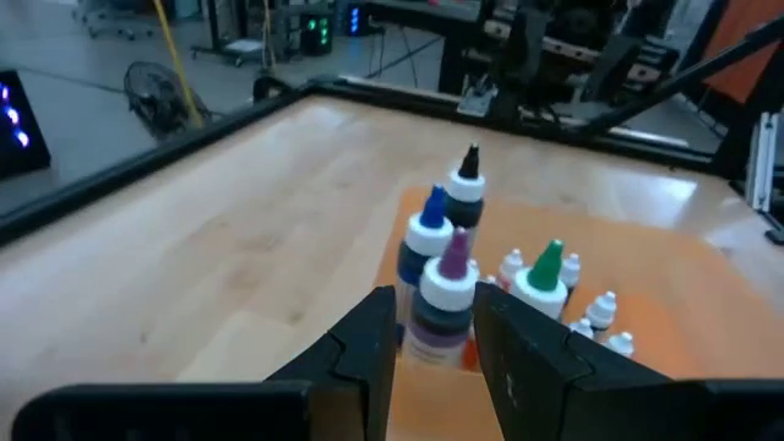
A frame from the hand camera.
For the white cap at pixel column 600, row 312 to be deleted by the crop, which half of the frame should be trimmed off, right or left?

Right

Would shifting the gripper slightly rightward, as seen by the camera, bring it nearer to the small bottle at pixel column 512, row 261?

Yes

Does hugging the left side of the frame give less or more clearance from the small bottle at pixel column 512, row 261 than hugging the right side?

More

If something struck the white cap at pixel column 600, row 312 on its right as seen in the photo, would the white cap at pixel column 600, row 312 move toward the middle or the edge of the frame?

The middle

